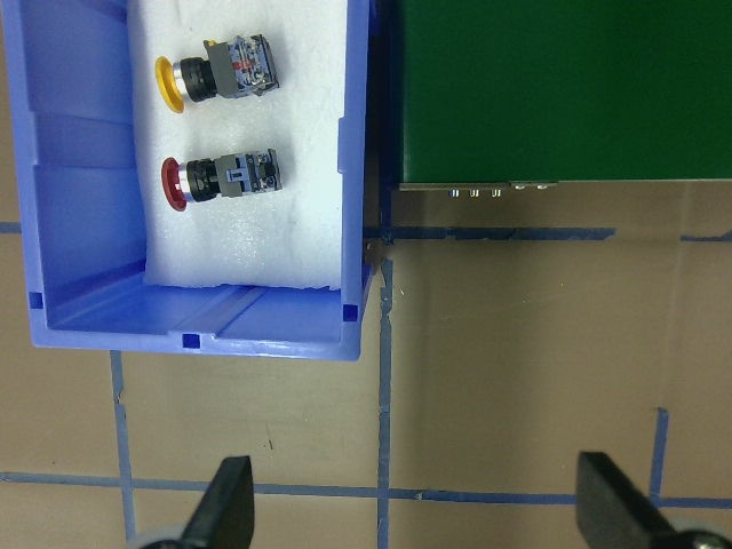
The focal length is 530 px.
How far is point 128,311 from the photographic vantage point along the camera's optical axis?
362mm

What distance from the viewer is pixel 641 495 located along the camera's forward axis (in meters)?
0.12

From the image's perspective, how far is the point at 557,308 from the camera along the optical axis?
0.44 metres

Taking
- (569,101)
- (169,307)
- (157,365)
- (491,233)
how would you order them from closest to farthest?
(569,101) < (169,307) < (491,233) < (157,365)

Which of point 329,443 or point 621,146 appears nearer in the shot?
point 621,146

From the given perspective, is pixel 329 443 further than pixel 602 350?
Yes

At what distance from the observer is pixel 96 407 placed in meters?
0.48

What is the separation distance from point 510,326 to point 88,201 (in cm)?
33.4

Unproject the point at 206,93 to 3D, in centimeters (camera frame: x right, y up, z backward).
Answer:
(-11.3, 12.8, -37.0)

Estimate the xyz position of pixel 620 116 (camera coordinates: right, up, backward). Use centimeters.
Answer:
(16.1, 10.3, -34.0)

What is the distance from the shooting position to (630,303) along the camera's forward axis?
1.438ft

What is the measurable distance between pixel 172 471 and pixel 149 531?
0.07 m

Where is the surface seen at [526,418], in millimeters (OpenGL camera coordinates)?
(137, -123, -462)

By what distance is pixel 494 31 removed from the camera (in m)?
0.34

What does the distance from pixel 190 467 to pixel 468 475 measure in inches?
9.98

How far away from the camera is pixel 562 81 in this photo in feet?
1.11

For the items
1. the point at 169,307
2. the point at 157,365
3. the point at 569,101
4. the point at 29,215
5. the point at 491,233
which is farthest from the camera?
the point at 157,365

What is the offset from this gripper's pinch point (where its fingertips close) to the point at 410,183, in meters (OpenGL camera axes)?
(0.015, 0.120, -0.196)

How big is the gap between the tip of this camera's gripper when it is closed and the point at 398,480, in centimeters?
34.4

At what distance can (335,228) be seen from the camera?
40.8 cm

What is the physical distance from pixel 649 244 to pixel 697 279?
5.0 cm

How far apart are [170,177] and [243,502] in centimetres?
28.8

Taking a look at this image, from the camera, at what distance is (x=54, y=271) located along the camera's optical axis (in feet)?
1.07

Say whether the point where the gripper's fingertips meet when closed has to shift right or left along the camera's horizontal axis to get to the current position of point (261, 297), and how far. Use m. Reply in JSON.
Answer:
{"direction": "left", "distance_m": 0.093}

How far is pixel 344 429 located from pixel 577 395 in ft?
0.67

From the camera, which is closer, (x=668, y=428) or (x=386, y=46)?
(x=386, y=46)

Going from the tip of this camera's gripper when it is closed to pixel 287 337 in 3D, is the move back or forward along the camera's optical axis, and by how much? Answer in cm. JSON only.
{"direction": "forward", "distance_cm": 16.2}
